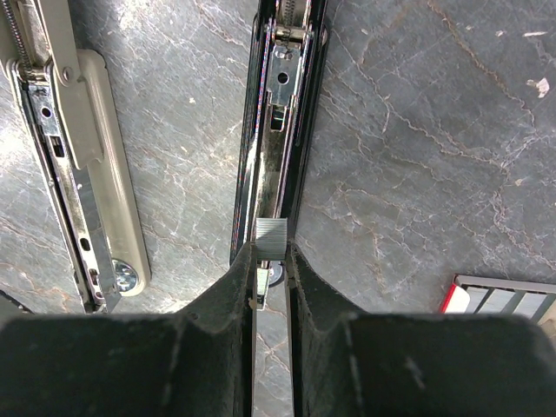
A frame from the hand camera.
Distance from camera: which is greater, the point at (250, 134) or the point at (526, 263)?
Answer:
point at (526, 263)
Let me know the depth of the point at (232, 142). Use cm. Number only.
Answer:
17.1
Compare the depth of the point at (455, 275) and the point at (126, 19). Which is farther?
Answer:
point at (455, 275)
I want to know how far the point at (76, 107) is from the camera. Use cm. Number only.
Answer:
14.9
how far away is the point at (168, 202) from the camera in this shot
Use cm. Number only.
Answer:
19.5
